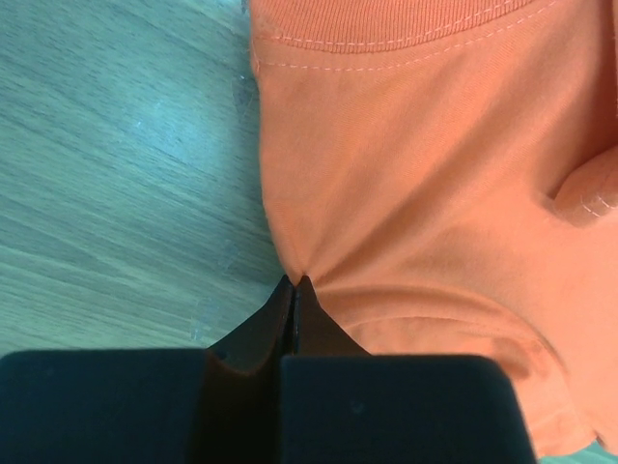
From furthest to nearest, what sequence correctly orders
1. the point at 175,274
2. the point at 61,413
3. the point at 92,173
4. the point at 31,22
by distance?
1. the point at 175,274
2. the point at 92,173
3. the point at 31,22
4. the point at 61,413

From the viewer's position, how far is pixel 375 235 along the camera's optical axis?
13.8 centimetres

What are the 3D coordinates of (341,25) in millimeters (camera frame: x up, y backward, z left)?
(62, -110, -9)

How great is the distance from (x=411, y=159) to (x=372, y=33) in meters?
0.041

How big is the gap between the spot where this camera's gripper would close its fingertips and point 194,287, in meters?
0.041

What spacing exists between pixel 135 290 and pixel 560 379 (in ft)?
0.653

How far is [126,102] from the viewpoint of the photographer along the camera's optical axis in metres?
0.119

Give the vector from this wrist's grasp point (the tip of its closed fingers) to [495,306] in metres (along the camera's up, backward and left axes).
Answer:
(-0.011, -0.008, -0.083)

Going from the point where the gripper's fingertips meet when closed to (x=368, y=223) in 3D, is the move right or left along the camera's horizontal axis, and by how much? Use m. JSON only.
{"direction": "right", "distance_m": 0.027}

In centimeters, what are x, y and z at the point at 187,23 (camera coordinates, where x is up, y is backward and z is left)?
(6.2, -11.0, 3.6)

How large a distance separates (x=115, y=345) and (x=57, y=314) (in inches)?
1.03

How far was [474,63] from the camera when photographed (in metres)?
0.118

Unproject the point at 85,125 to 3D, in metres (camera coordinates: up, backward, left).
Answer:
(0.036, -0.121, 0.073)

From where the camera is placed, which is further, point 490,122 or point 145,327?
point 145,327

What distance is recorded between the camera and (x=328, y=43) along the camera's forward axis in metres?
0.112

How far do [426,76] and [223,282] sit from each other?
10.5 cm

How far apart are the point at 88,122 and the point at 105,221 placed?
35 millimetres

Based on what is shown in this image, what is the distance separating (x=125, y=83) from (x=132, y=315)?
0.300ft

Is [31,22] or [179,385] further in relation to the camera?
[31,22]

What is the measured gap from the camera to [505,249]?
147 mm

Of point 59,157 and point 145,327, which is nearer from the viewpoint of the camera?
point 59,157

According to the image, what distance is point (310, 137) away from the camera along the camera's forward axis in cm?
12.4

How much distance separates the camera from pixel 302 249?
0.138 meters

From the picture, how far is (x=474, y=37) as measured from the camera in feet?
0.373

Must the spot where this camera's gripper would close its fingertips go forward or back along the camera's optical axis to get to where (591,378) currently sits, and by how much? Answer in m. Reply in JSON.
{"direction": "forward", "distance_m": 0.036}

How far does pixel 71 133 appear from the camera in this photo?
0.400 feet

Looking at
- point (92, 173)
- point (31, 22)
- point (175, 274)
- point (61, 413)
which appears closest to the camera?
point (61, 413)
